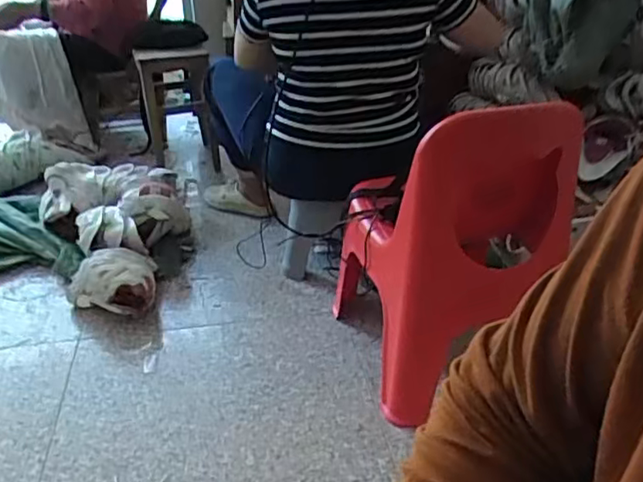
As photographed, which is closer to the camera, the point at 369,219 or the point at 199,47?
the point at 369,219

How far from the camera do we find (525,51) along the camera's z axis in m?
1.673

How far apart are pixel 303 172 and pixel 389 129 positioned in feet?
0.691

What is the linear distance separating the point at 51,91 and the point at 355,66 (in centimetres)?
125.5

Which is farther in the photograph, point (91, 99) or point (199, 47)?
point (91, 99)

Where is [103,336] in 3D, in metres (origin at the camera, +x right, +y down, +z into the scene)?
(-0.473, 0.207, 1.325)

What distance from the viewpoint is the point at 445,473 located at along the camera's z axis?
1.114ft

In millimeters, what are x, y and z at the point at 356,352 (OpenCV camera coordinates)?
(73, 233, 1278)

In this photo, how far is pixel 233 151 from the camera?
5.429 feet

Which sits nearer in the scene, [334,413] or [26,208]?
[334,413]

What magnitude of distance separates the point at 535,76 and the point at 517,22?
16.1cm

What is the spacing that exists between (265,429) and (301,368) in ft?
0.541

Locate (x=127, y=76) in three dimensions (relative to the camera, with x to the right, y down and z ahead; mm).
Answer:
(-663, -565, 2092)

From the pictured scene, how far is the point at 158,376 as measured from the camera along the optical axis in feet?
4.038

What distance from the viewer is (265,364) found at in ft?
4.121

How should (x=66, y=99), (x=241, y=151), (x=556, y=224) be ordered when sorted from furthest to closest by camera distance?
(x=66, y=99), (x=241, y=151), (x=556, y=224)

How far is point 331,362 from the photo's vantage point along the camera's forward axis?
49.72 inches

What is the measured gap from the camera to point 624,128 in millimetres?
1729

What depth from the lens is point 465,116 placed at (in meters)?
0.861

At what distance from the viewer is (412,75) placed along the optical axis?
127.6 centimetres

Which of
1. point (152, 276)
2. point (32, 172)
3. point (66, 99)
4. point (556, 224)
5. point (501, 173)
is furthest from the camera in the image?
point (66, 99)

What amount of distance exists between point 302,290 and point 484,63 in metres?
0.876

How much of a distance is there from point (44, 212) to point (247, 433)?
2.906 feet
